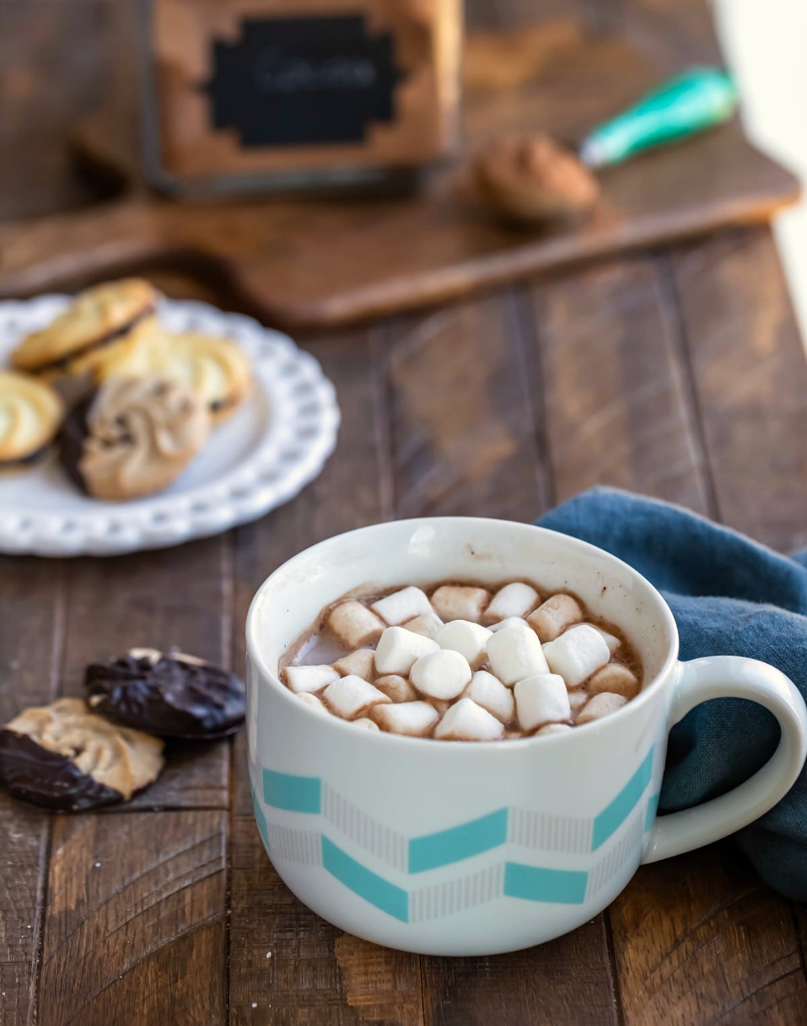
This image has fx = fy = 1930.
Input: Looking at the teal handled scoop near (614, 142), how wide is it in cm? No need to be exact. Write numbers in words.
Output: Three centimetres
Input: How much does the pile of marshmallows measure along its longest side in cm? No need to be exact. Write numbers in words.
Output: Eight centimetres
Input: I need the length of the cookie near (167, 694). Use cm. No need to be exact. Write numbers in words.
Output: Five centimetres
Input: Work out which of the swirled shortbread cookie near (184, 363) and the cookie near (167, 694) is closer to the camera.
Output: The cookie
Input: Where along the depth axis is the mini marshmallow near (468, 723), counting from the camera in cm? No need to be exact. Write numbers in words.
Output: Forty-five centimetres
